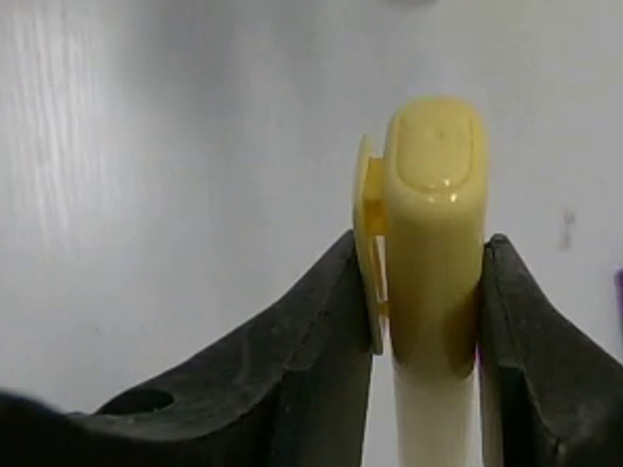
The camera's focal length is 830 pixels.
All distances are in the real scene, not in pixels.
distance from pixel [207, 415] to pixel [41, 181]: 35 cm.
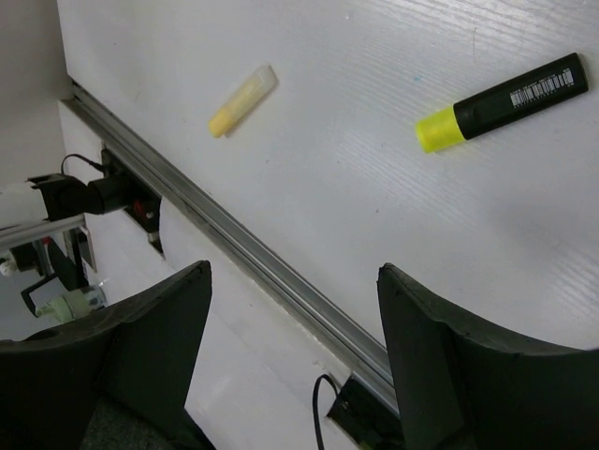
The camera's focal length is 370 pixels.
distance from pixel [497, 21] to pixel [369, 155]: 14 cm.
